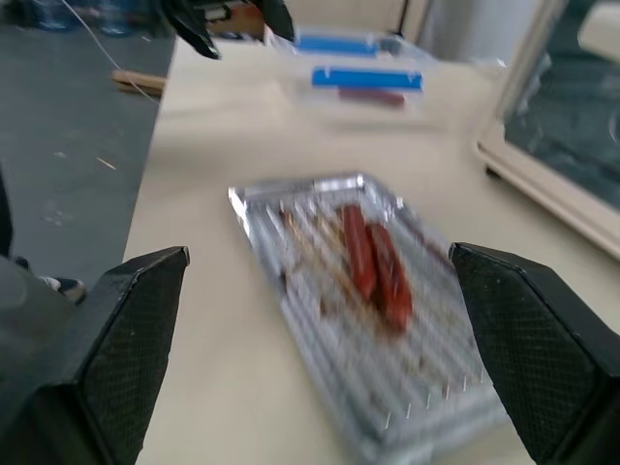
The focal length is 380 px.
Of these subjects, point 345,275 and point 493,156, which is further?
point 493,156

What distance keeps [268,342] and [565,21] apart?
0.35 meters

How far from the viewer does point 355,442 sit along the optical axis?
0.594 feet

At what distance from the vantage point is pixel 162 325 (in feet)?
0.27

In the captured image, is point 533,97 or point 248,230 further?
point 533,97

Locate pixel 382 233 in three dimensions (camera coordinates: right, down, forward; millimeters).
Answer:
(60, 3, 293)

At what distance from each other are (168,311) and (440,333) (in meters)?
0.20

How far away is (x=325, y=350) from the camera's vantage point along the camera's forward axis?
0.22m

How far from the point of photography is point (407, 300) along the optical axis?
0.798 feet

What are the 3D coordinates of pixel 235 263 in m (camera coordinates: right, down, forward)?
(-0.048, 0.024, 0.269)

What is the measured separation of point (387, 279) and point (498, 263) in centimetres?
17.7

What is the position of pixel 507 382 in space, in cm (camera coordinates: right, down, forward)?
(4.1, 3.1, 7.7)

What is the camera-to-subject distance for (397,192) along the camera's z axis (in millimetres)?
374

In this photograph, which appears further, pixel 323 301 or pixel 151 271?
pixel 323 301

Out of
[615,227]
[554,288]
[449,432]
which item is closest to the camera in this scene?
[554,288]

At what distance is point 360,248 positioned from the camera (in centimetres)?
27.5

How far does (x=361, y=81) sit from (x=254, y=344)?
382 millimetres

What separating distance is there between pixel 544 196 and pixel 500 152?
0.06m

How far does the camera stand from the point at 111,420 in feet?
0.20

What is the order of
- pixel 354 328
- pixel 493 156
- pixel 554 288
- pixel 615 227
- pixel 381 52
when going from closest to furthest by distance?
pixel 554 288, pixel 354 328, pixel 615 227, pixel 493 156, pixel 381 52

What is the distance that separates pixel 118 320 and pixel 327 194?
0.29 meters

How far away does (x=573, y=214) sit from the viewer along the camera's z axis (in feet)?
1.05

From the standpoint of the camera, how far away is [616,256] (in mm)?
297
